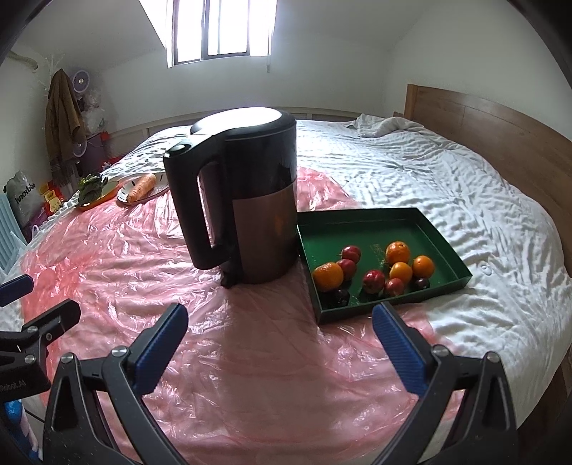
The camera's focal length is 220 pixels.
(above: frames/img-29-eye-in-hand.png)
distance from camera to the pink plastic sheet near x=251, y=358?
21 centimetres
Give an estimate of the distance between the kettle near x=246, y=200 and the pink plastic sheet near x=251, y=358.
18 centimetres
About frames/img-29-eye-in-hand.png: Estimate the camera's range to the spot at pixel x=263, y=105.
175 centimetres
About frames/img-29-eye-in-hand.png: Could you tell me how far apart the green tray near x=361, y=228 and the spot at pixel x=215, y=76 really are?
197 centimetres
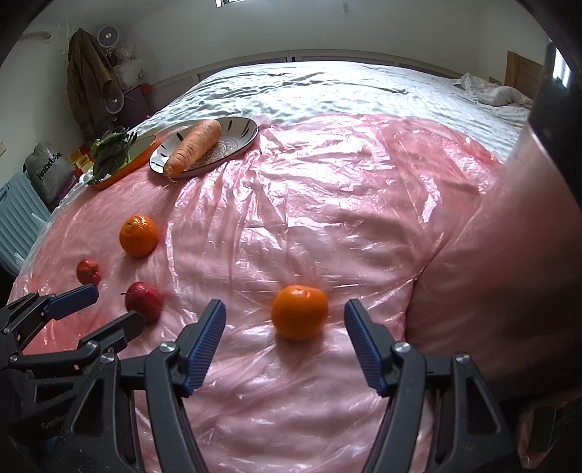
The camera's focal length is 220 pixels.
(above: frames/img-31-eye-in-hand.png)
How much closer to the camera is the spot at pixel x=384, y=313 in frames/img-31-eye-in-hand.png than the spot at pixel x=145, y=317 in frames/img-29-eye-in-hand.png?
9 centimetres
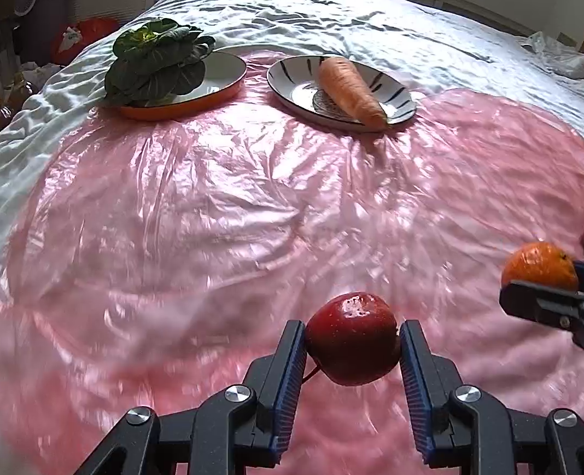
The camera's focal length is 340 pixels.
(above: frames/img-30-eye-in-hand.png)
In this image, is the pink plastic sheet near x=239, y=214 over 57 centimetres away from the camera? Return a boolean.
false
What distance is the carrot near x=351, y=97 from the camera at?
33 centimetres
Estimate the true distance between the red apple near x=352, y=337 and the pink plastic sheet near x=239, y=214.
15 centimetres
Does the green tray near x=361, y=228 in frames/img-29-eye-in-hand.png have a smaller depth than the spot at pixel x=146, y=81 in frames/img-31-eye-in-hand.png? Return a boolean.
true
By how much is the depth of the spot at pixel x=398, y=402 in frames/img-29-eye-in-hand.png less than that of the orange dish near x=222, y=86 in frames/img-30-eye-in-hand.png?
21 centimetres
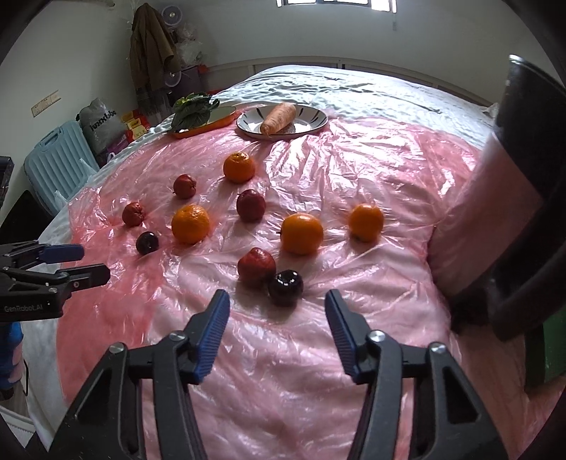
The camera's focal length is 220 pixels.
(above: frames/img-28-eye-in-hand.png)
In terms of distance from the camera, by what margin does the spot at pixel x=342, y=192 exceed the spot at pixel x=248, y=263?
7 centimetres
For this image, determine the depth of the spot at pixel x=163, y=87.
132 centimetres
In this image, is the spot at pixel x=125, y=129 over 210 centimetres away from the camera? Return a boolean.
false
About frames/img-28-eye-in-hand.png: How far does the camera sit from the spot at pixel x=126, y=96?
115 centimetres
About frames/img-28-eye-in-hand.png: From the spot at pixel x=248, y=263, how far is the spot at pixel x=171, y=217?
14 centimetres
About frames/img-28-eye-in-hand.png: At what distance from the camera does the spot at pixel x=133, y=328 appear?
15 centimetres
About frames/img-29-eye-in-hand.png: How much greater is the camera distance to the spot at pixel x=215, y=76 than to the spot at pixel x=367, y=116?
28 centimetres
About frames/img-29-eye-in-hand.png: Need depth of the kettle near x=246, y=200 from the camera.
25 centimetres
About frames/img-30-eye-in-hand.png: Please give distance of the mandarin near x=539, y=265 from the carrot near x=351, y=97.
26 centimetres
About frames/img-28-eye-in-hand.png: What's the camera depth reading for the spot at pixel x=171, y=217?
25 centimetres
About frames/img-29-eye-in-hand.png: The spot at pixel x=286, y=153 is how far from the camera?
24 centimetres
